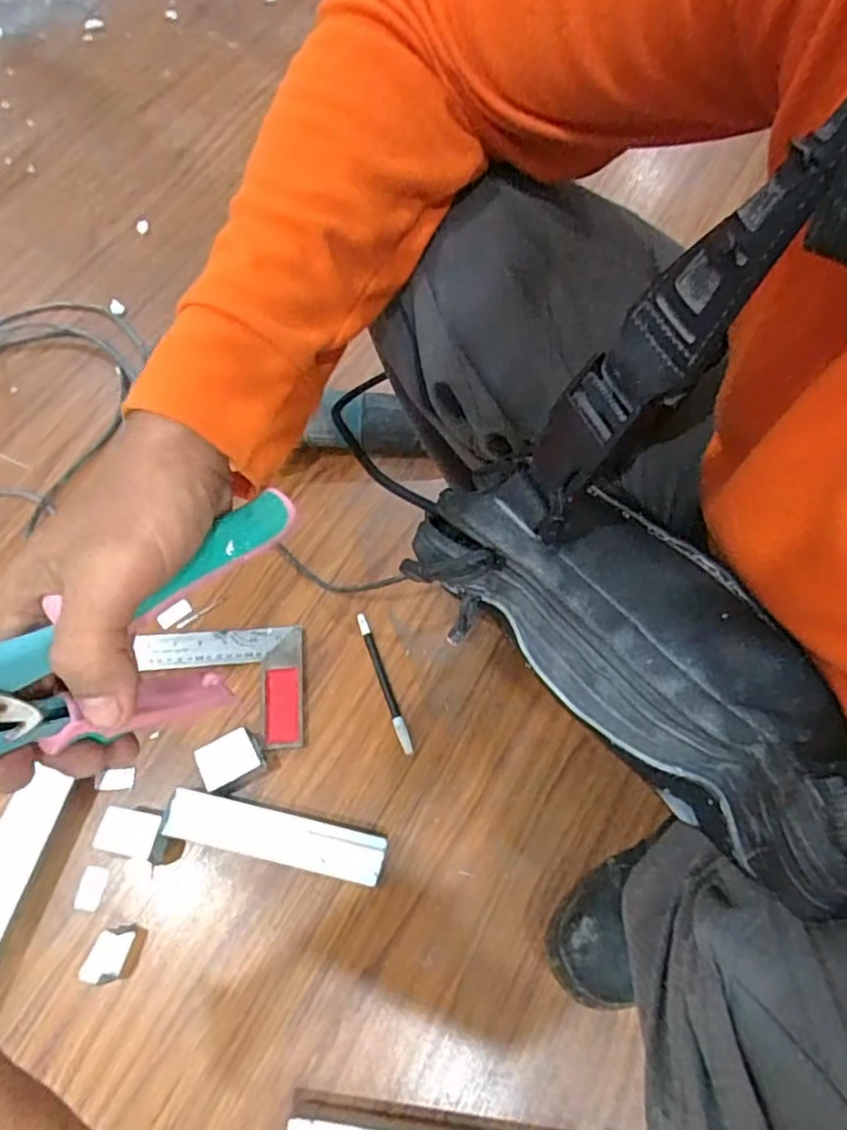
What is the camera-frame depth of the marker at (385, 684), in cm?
67.6
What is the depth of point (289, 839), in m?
0.585
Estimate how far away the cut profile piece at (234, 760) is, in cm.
62.9
